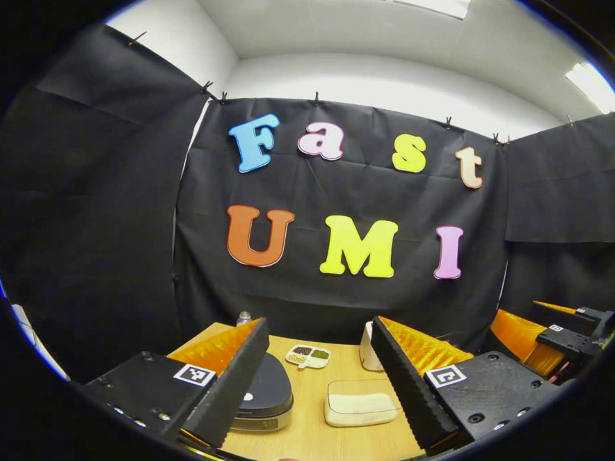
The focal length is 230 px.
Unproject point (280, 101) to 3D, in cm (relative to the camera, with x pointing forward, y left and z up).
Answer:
(105.7, 17.7, 83.0)

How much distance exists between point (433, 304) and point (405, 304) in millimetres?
140

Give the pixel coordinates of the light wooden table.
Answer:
(309, 439)

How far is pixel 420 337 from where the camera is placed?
10.3cm

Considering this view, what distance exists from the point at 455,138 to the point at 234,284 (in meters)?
1.482

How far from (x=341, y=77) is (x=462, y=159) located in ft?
3.283

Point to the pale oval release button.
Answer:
[248,396]

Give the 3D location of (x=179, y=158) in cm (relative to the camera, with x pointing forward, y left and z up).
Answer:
(93.6, 66.3, 40.6)

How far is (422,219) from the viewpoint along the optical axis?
0.955 meters

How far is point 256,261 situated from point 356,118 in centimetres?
97.2

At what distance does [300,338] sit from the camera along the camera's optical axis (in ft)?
2.925

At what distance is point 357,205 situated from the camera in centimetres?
98.9

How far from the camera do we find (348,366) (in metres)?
0.635

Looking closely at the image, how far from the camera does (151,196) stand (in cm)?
81.7

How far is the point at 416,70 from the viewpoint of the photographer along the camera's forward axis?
1.148 meters

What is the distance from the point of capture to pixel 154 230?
84.7 cm
